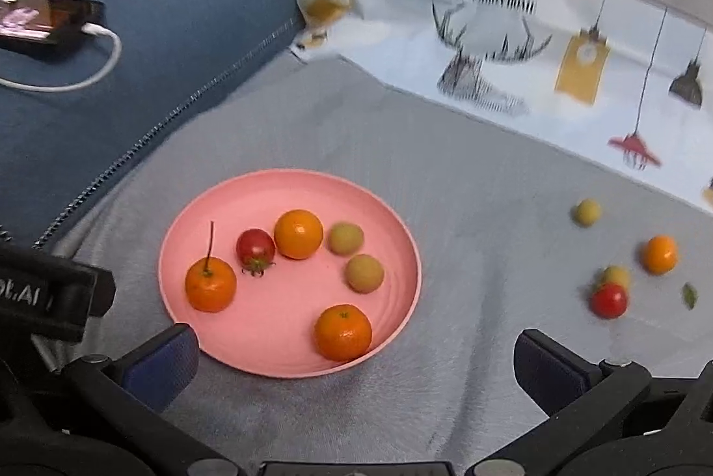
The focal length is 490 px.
### Can the hand, opened 2.8 cm, get around the orange at pixel (341, 327)? True or false?
false

### width of the red tomato at pixel (255, 248)?
~3.3 cm

### What's the camera's distance to the pink plate at pixel (262, 333)?
~34.0 cm

